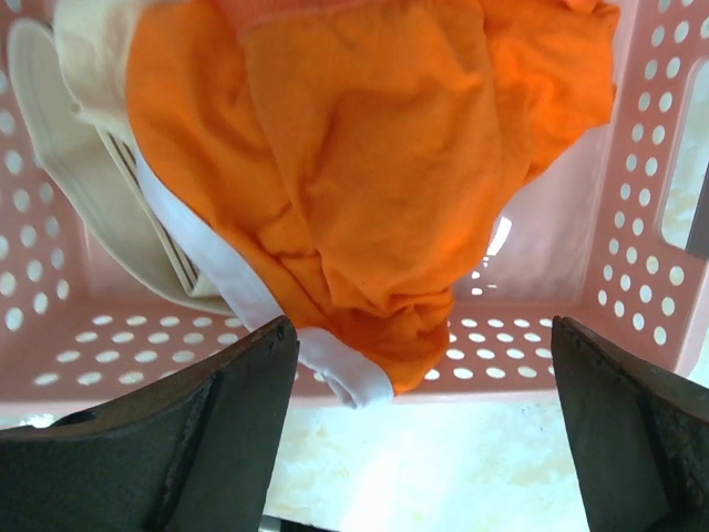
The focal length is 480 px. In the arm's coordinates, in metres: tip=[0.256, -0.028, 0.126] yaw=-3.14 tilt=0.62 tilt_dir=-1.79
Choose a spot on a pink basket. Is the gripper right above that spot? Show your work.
Pink basket: pixel (64, 337)
Where the gripper would land: (404, 283)
Error right in the picture ≈ -0.148 m
Error up in the picture ≈ -0.029 m
Picture right, in the arm's axes = (cos(yaw), sin(yaw)) = (cos(-3.14), sin(-3.14)) = (-1.000, -0.002)
Picture up, in the arm's axes = (-sin(yaw), cos(yaw)) = (0.002, -1.000)
Move = error right × picture right + error up × picture up = -0.148 × (-1.000, -0.002) + (-0.029) × (0.002, -1.000) = (0.148, 0.029) m
New position = tip + move = (0.256, -0.028) + (0.148, 0.029) = (0.404, 0.001) m
Length of the move = √(0.148² + 0.029²) = 0.151 m
Lined up (within 0.02 m)? 0.151 ≥ 0.02, so no
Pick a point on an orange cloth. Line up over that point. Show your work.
Orange cloth: pixel (348, 128)
Where the gripper would land: (404, 283)
Error right in the picture ≈ -0.021 m
Error up in the picture ≈ 0.060 m
Picture right, in the arm's axes = (cos(yaw), sin(yaw)) = (cos(-3.14), sin(-3.14)) = (-1.000, -0.002)
Picture up, in the arm's axes = (-sin(yaw), cos(yaw)) = (0.002, -1.000)
Move = error right × picture right + error up × picture up = -0.021 × (-1.000, -0.002) + 0.060 × (0.002, -1.000) = (0.021, -0.060) m
New position = tip + move = (0.256, -0.028) + (0.021, -0.060) = (0.277, -0.088) m
Length of the move = √(0.021² + (-0.060)²) = 0.064 m
Lined up already (within 0.02 m)? 0.064 ≥ 0.02, so no
